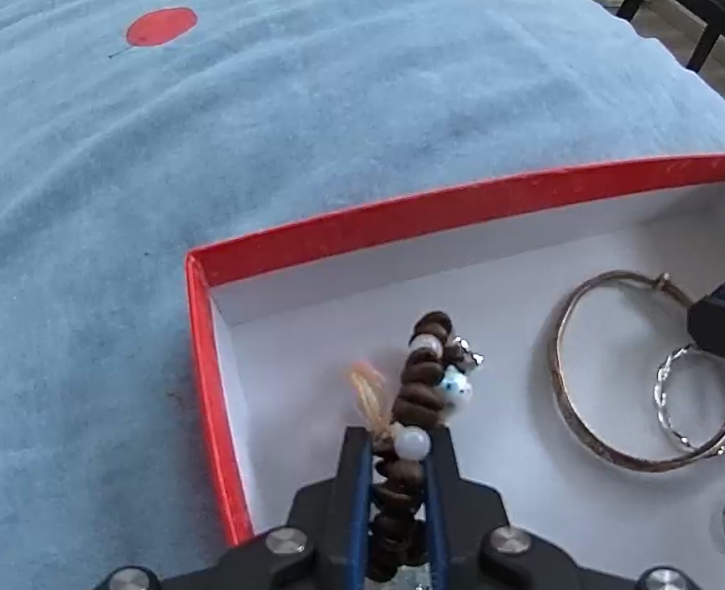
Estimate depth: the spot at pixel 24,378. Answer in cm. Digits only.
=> 13.8
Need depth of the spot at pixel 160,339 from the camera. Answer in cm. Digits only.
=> 14.8
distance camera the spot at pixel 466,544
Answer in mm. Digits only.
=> 75
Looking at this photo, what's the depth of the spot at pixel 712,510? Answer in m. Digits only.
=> 0.120
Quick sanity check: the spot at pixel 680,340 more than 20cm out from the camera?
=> nope
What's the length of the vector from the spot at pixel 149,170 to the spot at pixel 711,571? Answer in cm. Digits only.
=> 24.0
